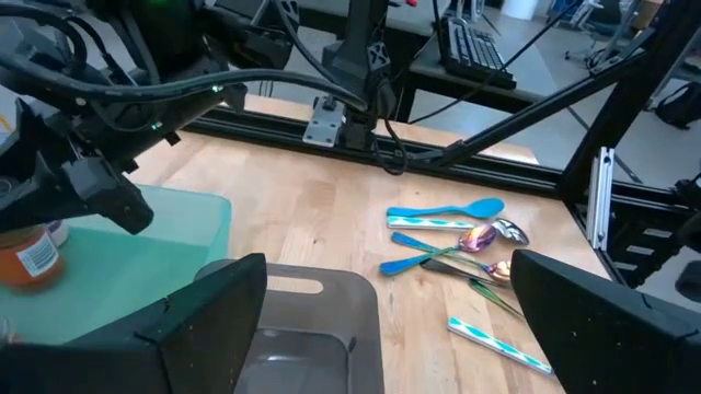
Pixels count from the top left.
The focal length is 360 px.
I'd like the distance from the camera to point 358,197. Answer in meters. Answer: 0.503
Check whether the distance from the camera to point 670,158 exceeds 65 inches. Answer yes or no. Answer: Yes.
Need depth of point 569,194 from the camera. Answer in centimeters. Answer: 58.0
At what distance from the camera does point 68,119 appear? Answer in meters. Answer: 0.247
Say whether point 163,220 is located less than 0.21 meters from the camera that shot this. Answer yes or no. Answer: No.
